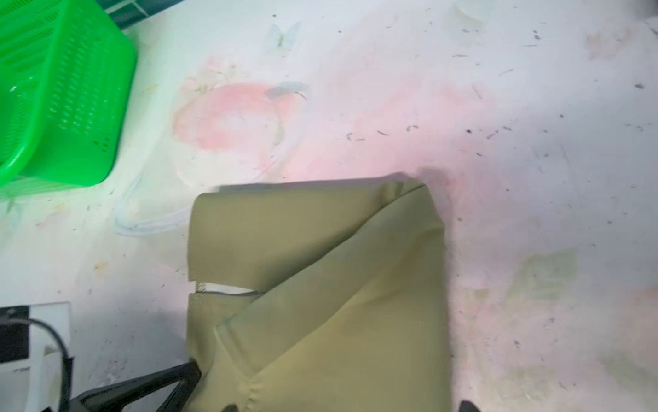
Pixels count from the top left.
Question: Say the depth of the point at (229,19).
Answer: 0.41 m

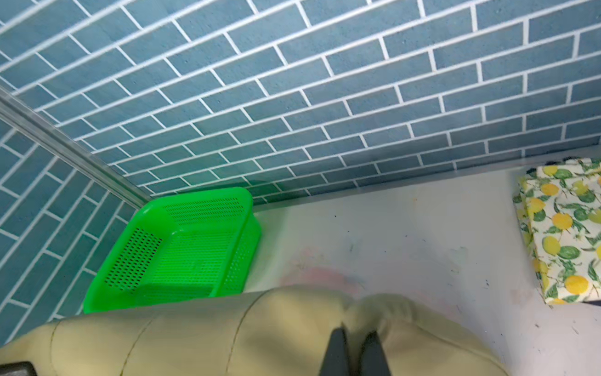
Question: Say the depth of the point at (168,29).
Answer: 0.48 m

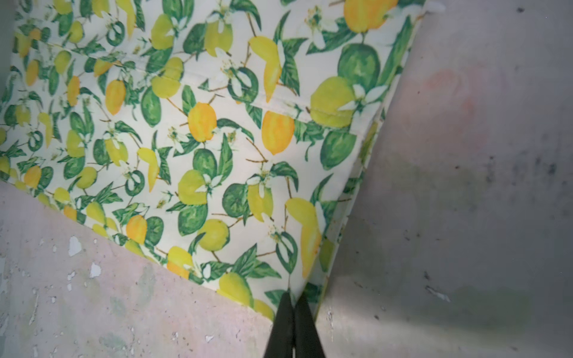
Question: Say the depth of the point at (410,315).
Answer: 0.11 m

